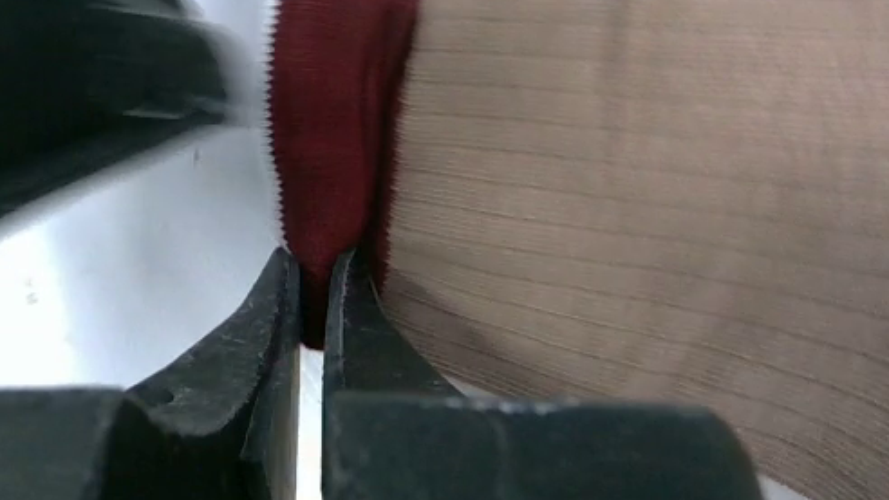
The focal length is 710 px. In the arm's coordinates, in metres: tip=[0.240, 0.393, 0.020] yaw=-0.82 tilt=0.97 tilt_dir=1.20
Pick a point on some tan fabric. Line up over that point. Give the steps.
Tan fabric: pixel (655, 168)
Where the gripper would land: (321, 266)
Error right in the picture ~ 0.064 m
Error up in the picture ~ 0.021 m
Picture right, in the arm's axes = (cos(yaw), sin(yaw)) = (cos(-0.82), sin(-0.82)) = (0.682, -0.731)
Picture up, in the arm's axes = (-sin(yaw), cos(yaw)) = (0.731, 0.682)
Move = error right * picture right + error up * picture up = 0.064 * (0.682, -0.731) + 0.021 * (0.731, 0.682) = (0.059, -0.032) m
Target = tip + move = (0.240, 0.393) + (0.059, -0.032) = (0.299, 0.361) m
Distance to move = sqrt(0.059**2 + (-0.032)**2) = 0.067 m
Already lined up (within 0.02 m)? 0.067 >= 0.02, so no
